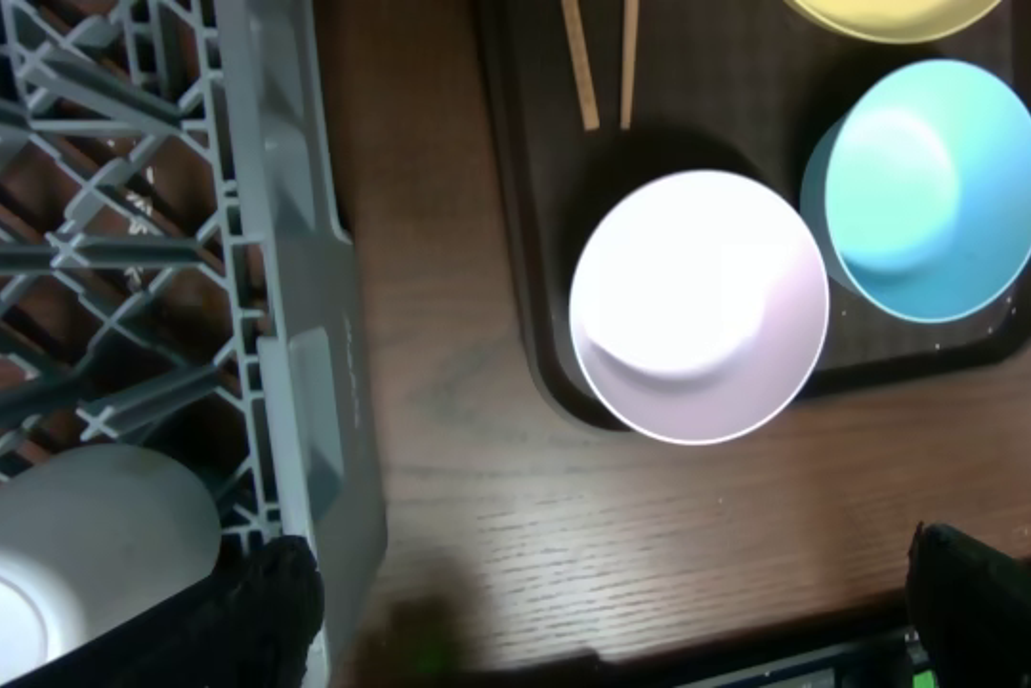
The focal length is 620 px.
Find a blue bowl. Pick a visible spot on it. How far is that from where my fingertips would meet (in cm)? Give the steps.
Where the fingertips would meet: at (596, 564), depth ≈ 9.5 cm
Blue bowl: at (934, 182), depth ≈ 33.4 cm
Ahead = object depth - fingertip depth = 33.4 - 9.5 = 23.9 cm
Right of the fingertips ≈ 18.1 cm
Down from the fingertips ≈ -12.2 cm
Total distance = √(ahead² + right² + down²) = √(23.9² + 18.1² + (-12.2)²) = 32.4 cm
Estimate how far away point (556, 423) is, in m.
0.315
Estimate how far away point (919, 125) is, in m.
0.324
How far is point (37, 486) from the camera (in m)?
0.194
